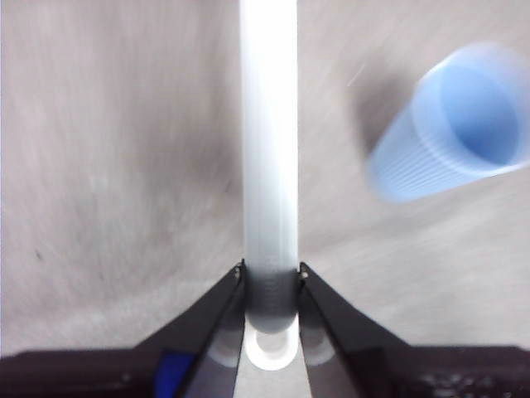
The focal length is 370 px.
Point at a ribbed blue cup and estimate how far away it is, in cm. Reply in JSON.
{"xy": [460, 132], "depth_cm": 30.0}
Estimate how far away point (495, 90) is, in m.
0.262
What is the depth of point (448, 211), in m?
0.343
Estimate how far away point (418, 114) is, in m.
0.240
